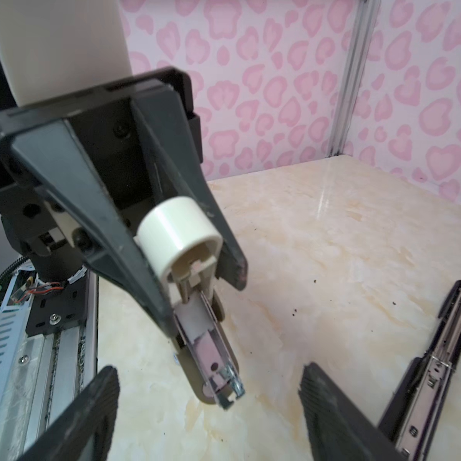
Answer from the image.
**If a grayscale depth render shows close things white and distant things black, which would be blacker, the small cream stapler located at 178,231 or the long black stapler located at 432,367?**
The long black stapler.

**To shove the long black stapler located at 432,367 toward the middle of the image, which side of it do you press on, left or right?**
Right.

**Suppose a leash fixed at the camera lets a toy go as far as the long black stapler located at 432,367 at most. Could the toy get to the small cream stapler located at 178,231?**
Yes.

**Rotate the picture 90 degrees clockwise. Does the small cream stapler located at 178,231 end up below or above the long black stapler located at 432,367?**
Above.

